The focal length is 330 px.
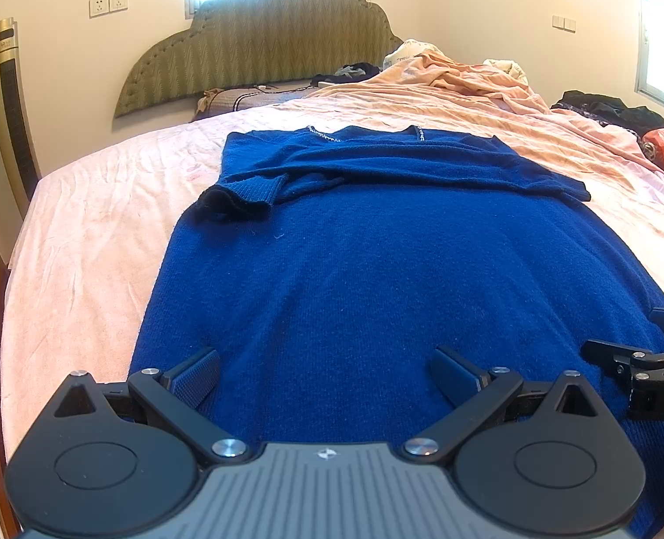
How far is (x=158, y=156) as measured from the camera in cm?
40.3

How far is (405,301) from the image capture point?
6.77 inches

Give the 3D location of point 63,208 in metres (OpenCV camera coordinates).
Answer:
(-0.305, -0.071, 0.277)

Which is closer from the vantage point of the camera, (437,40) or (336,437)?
(336,437)

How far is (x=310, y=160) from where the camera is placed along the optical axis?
334mm

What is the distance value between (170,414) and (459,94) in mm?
1086

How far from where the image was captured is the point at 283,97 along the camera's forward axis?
1.023 m

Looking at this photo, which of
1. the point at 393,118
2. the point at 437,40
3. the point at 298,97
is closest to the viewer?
the point at 393,118

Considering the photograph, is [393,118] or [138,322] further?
[393,118]

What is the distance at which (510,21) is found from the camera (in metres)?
1.540

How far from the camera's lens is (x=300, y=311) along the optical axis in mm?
166

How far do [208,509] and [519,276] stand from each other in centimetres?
21.1

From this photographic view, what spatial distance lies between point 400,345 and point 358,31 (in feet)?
7.060

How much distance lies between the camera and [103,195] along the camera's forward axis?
0.996 feet

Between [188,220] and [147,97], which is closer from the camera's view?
[188,220]

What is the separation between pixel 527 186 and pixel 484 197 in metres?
0.072

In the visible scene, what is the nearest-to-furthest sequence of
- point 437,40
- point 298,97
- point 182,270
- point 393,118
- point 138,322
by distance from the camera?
1. point 138,322
2. point 182,270
3. point 393,118
4. point 298,97
5. point 437,40

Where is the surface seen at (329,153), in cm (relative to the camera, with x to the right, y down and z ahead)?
(-0.3, -12.5, 33.9)

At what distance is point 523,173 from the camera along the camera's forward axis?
33.7cm

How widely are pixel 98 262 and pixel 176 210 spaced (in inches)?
3.44

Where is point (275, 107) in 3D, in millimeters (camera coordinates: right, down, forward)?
(-124, -356, 656)

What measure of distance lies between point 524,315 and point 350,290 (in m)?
0.101

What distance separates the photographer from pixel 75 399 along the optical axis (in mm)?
69
